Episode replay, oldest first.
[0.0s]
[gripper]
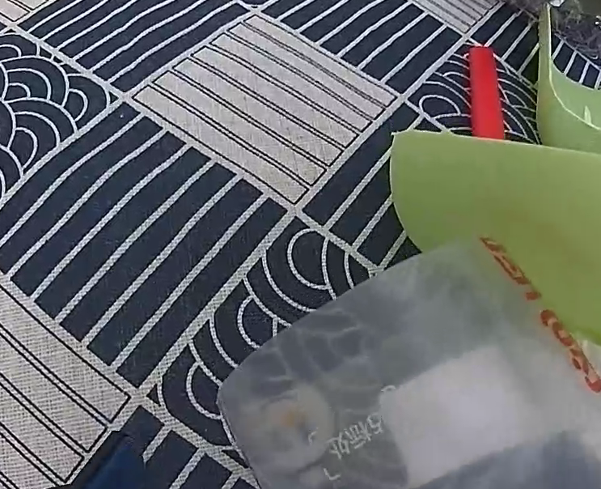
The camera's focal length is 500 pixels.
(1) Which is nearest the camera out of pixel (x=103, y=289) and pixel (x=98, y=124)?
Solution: pixel (x=103, y=289)
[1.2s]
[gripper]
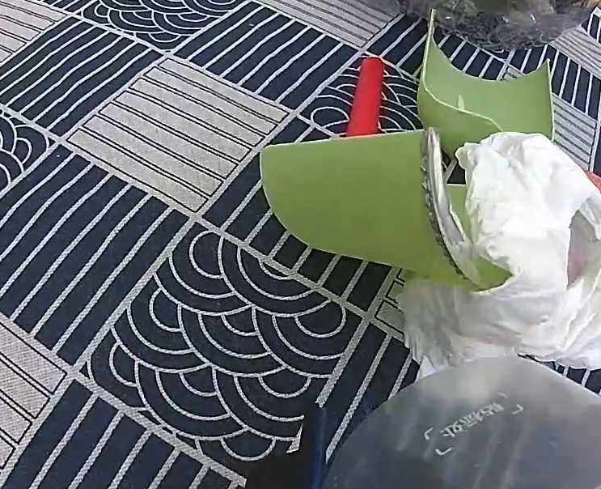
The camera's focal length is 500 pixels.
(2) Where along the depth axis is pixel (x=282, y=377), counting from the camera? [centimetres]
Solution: 16.4 cm
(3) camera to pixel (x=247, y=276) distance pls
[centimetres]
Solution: 18.1 cm
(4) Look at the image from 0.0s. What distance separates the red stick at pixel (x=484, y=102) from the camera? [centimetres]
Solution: 18.1 cm
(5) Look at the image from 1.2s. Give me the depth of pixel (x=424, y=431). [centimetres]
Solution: 9.7 cm
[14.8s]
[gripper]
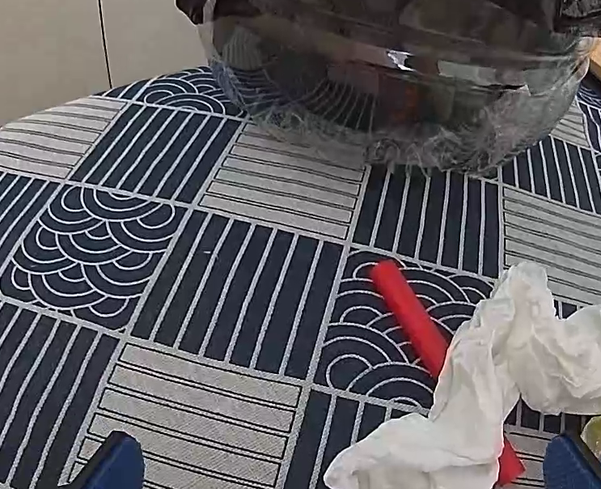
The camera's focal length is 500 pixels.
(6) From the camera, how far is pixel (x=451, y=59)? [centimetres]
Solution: 18.9 cm
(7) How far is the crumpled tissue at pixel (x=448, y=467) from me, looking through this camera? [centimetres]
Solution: 13.1 cm
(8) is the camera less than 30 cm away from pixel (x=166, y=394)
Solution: yes
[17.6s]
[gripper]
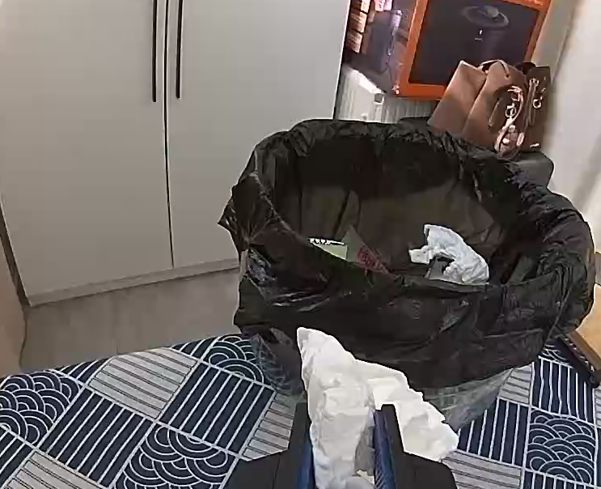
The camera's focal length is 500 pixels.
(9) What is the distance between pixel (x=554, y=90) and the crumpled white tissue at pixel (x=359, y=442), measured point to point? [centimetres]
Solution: 135.7 cm
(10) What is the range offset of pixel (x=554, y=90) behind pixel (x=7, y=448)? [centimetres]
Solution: 86.0 cm
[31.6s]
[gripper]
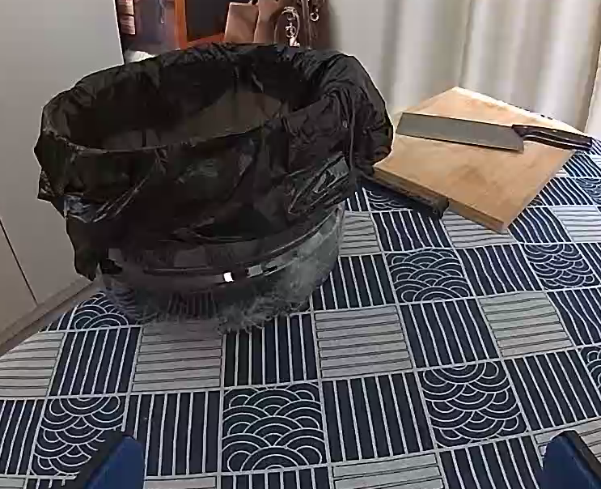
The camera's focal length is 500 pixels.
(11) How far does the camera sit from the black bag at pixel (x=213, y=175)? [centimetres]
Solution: 29.1 cm
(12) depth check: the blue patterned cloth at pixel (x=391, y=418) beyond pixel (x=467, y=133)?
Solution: no
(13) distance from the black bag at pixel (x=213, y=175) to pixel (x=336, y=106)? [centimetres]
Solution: 9.6 cm
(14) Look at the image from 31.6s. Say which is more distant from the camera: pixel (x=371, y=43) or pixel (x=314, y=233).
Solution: pixel (x=371, y=43)
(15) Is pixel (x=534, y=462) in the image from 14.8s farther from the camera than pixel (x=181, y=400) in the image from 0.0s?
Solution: yes
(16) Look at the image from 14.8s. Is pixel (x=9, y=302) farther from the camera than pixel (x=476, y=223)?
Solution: no
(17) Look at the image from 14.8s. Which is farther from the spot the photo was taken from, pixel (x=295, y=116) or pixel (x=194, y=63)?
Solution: pixel (x=194, y=63)
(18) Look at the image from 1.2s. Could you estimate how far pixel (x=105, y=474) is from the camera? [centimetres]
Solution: 13.5 cm
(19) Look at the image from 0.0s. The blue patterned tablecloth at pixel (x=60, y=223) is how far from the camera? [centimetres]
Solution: 13.9 cm
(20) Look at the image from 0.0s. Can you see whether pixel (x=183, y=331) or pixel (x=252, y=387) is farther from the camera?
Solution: pixel (x=183, y=331)
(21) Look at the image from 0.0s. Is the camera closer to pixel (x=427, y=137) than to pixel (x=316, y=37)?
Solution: yes
